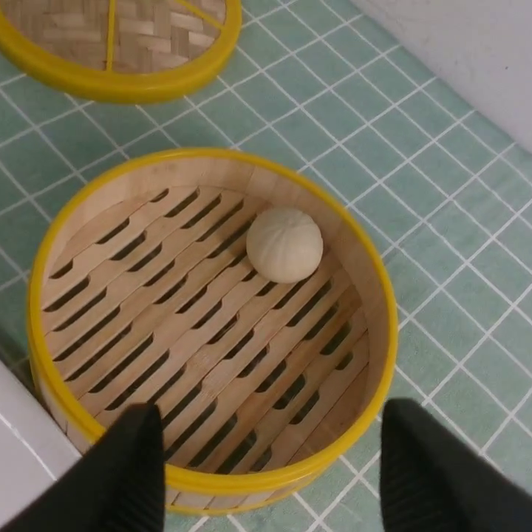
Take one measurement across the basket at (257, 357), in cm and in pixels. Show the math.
True size ≈ 22.1 cm
Opposite edges: (51, 224), (368, 426)
Size in pixels = √((368 - 51)² + (426 - 224)²) = 376 px
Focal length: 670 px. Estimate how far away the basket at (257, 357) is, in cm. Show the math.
Depth = focal length · true size / size in pixels = 670 · 22.1 / 376 = 39.4 cm
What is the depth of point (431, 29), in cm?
63.1
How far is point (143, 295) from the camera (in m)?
0.432
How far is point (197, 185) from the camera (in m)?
0.482
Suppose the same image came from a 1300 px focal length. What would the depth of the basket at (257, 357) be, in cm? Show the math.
Depth = focal length · true size / size in pixels = 1300 · 22.1 / 376 = 76.4 cm
